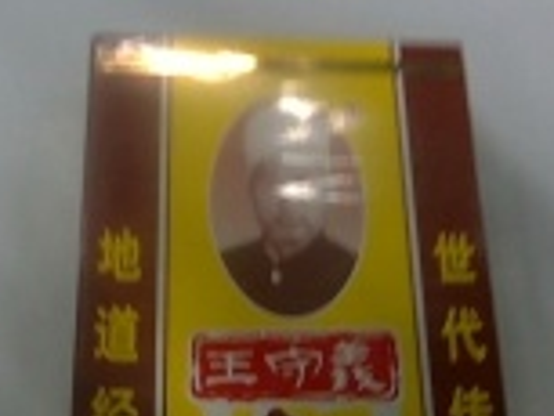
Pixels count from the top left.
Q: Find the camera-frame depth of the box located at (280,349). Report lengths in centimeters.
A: The depth is 10.7 cm.
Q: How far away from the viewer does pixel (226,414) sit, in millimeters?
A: 104 mm from the camera.
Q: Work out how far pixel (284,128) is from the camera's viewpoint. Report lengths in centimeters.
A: Around 11.7 cm.
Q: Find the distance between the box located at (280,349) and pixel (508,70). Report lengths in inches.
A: Straight line: 3.1 in.
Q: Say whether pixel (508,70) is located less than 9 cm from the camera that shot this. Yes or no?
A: no
